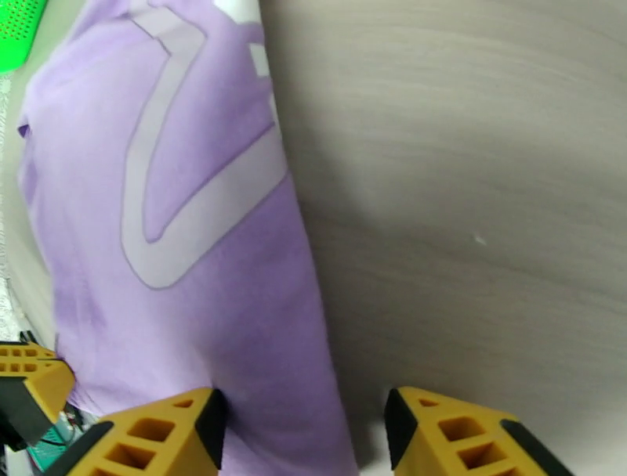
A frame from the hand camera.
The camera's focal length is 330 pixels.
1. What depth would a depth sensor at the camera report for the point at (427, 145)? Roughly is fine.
7 cm
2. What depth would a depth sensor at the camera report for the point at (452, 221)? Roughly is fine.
7 cm
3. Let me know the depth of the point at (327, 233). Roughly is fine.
9 cm
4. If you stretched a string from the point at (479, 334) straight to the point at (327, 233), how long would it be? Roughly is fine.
5 cm
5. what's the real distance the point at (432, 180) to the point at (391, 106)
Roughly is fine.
2 cm
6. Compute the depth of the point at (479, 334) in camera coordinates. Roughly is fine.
7 cm
